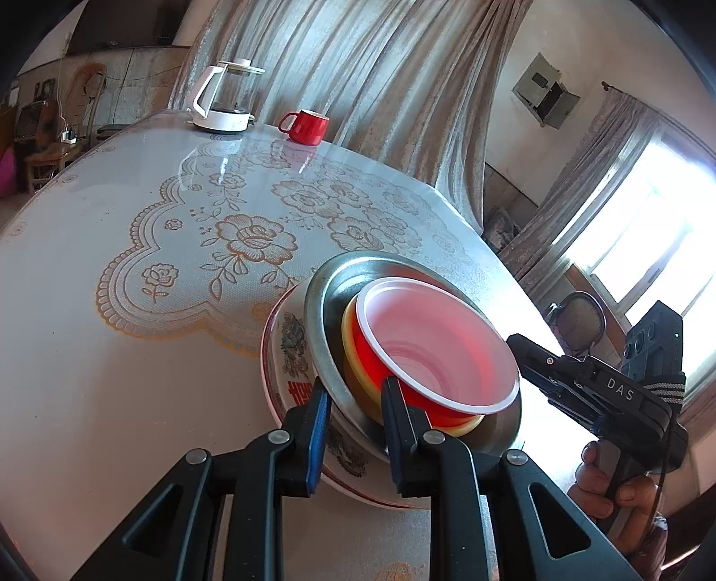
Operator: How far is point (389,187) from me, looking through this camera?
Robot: 0.631m
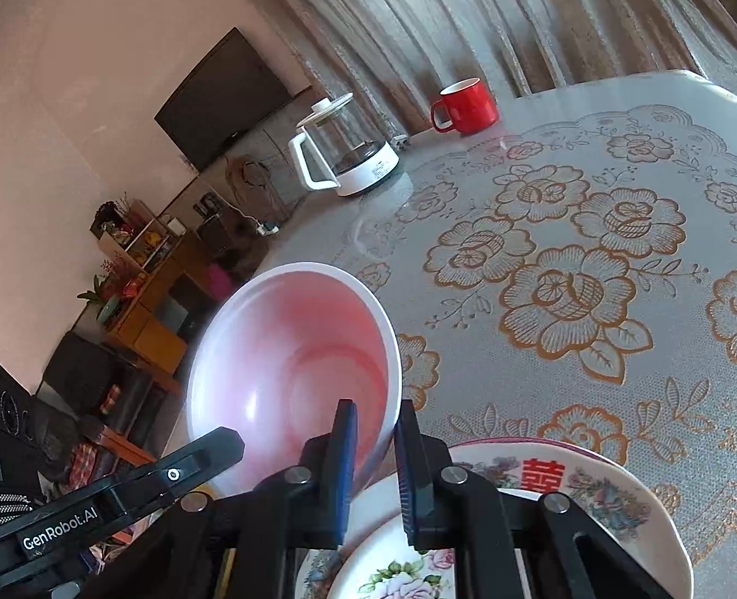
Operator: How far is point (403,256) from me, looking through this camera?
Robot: 0.378m
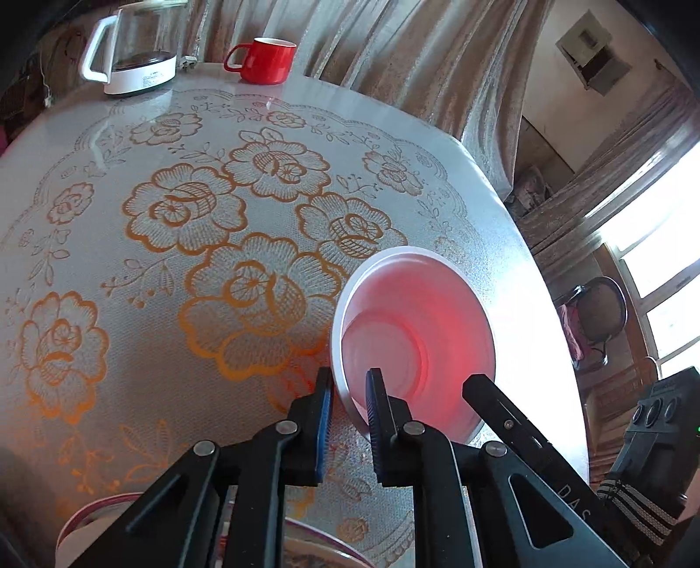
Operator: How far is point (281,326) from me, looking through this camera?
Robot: 0.172m
